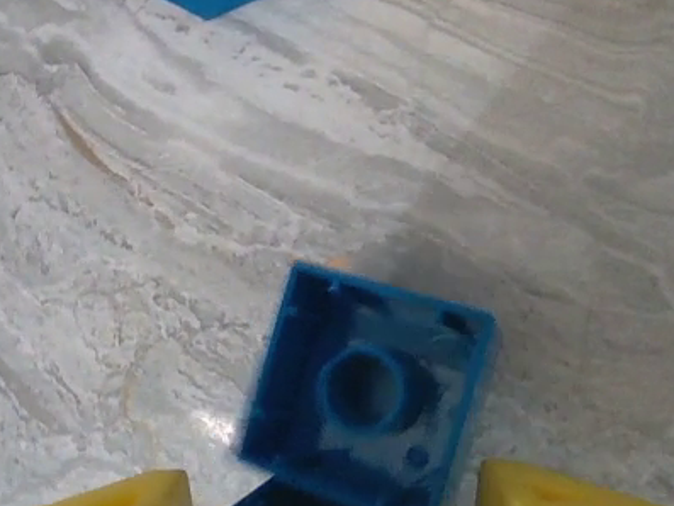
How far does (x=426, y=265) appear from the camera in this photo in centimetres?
11.9

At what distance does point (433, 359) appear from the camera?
0.095m

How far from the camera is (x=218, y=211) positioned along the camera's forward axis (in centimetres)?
13.3

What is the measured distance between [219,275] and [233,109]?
3.3 cm

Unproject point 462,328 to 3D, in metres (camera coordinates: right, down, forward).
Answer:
(0.017, 0.011, 0.093)

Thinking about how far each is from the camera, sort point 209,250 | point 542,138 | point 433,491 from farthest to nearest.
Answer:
point 209,250 → point 542,138 → point 433,491

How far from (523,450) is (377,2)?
0.273 feet

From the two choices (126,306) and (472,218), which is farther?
(126,306)

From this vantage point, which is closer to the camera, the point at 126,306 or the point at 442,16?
the point at 442,16

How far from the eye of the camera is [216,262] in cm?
13.4

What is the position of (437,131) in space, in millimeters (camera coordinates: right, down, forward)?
(18, -21, 117)

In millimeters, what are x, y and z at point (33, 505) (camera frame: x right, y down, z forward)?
(-72, 60, 155)

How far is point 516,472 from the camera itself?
86mm

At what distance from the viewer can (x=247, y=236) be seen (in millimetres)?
131

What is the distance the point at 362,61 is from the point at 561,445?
0.248ft

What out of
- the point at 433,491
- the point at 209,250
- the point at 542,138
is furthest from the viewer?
the point at 209,250

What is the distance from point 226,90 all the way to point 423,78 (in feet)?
0.130

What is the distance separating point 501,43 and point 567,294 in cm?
4.4

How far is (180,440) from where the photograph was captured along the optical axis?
0.139 metres

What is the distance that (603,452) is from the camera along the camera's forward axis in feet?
0.360

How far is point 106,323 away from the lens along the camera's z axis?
144mm

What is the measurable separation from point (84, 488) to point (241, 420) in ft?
0.150

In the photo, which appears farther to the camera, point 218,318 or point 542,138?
point 218,318
